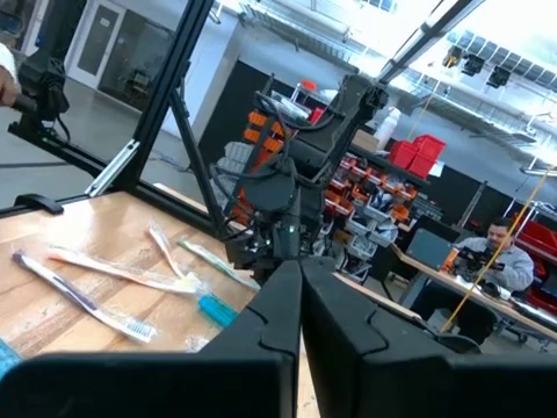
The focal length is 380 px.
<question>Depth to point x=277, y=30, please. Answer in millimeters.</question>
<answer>roughly 4608 millimeters</answer>
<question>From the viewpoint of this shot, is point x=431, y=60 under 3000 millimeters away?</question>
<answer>no</answer>
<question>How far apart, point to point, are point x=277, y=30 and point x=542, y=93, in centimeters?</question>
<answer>roughly 302.7 centimeters</answer>
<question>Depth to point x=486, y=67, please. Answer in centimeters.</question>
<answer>roughly 410.6 centimeters</answer>
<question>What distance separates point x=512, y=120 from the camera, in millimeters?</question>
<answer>roughly 4234 millimeters</answer>
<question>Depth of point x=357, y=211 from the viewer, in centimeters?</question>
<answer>roughly 232.2 centimeters</answer>
